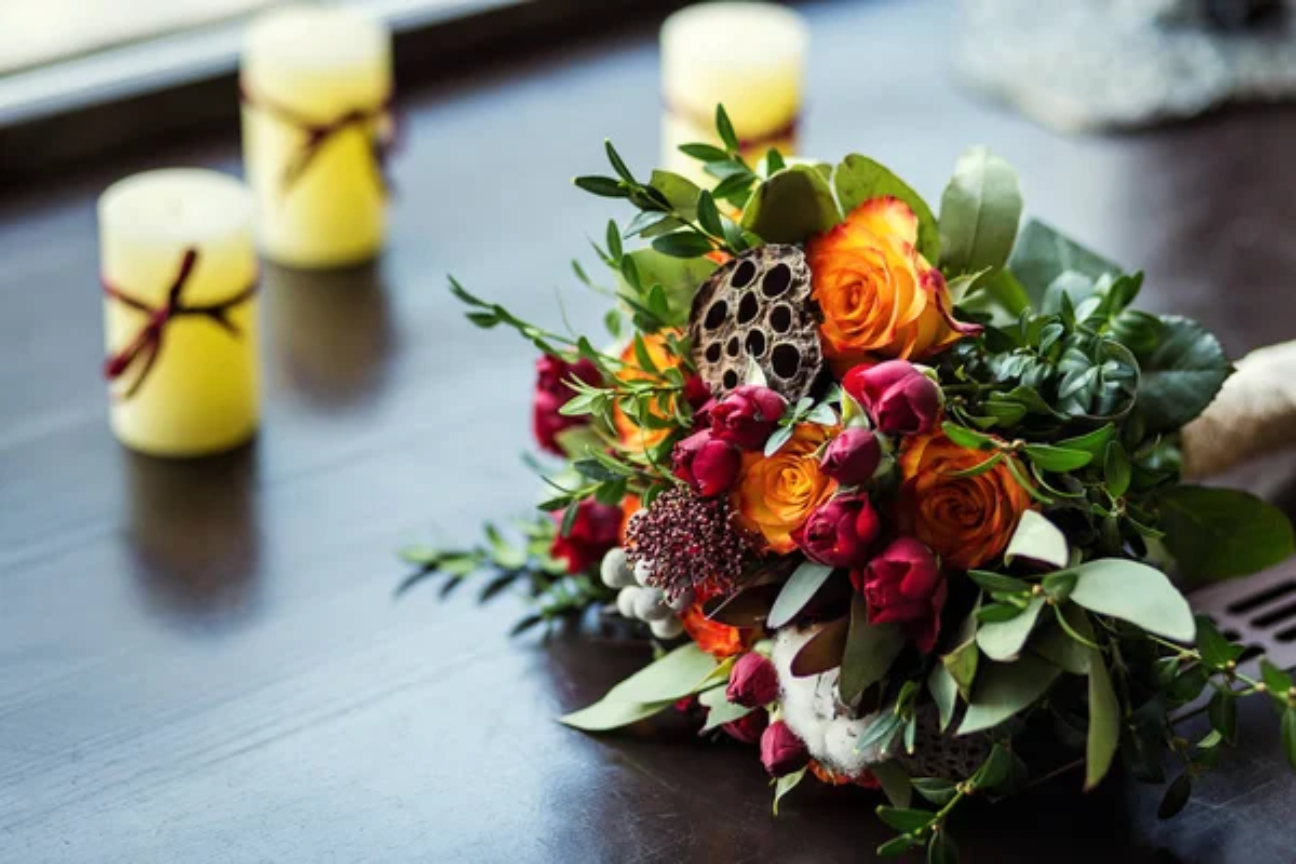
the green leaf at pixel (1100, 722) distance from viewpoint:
83.3 centimetres
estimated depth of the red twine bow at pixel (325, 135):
119.6 centimetres
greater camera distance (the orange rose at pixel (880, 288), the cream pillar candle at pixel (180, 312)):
the cream pillar candle
